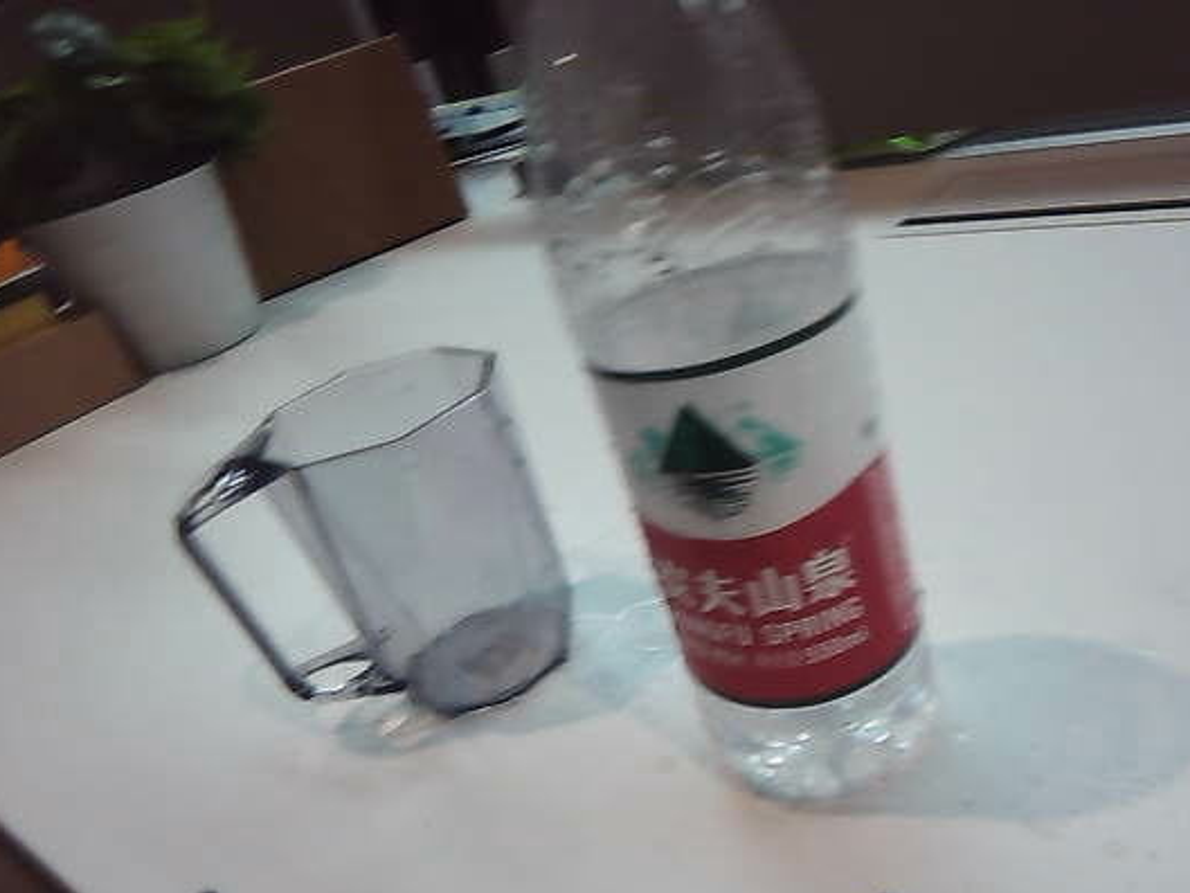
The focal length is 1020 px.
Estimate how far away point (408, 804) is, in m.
0.312
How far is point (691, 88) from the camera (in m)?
0.190
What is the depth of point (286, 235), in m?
0.972
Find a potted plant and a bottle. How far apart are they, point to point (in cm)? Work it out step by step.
Potted plant: pixel (91, 158), depth ≈ 78.6 cm
Bottle: pixel (691, 214), depth ≈ 19.4 cm
Offset across the image ≈ 49.0 cm
Depth offset = 78.6 − 19.4 = 59.2 cm
Total distance = √(offset across the image² + depth offset²) = √(49.0² + 59.2²) = 76.8 cm
